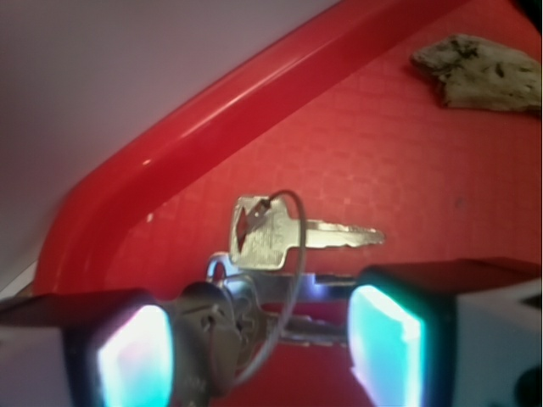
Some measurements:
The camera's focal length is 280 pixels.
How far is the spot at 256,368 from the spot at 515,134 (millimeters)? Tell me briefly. Looks like 120mm.
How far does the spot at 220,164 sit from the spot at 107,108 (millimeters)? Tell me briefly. That's roughly 39mm.
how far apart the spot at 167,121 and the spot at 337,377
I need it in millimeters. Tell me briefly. I'd say 97mm.
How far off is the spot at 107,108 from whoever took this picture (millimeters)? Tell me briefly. 74mm, roughly.
